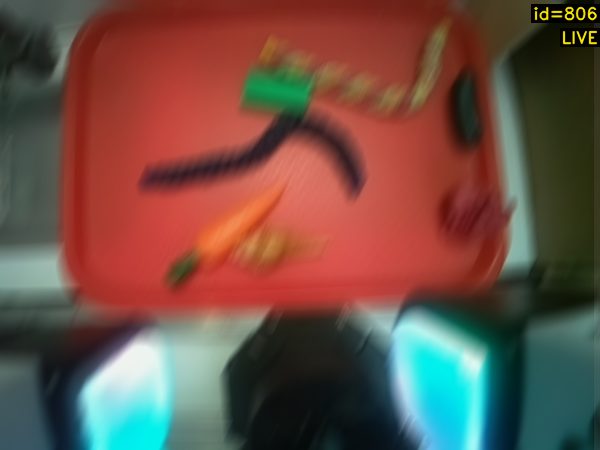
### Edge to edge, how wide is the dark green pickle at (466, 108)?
About 2.3 centimeters

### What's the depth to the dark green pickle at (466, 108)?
About 28.2 centimeters

